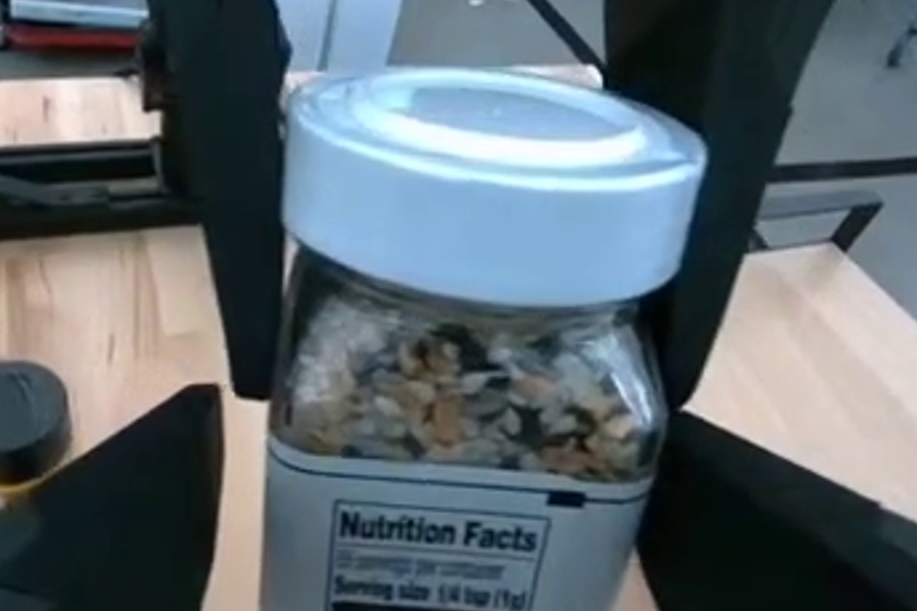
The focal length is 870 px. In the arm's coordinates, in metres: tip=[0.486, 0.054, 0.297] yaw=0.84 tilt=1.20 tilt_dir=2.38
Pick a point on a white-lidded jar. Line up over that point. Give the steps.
White-lidded jar: at (491, 185)
Going straight down, the gripper lands at: (429, 428)
Error right in the picture ~ -0.002 m
Error up in the picture ~ -0.006 m (as if seen from straight overhead; perspective puts the point's pixel above the landing spot)
Picture right, in the arm's axes = (cos(yaw), sin(yaw)) = (cos(0.84), sin(0.84)) = (0.667, 0.745)
Picture up, in the arm's axes = (-sin(yaw), cos(yaw)) = (-0.745, 0.667)
Move = error right * picture right + error up * picture up = -0.002 * (0.667, 0.745) + (-0.006) * (-0.745, 0.667) = (0.003, -0.005) m
New position = tip + move = (0.486, 0.054) + (0.003, -0.005) = (0.489, 0.049) m
Length of the move = sqrt(0.003**2 + (-0.005)**2) = 0.006 m
Already lined up (within 0.02 m)? 0.006 < 0.02, so yes
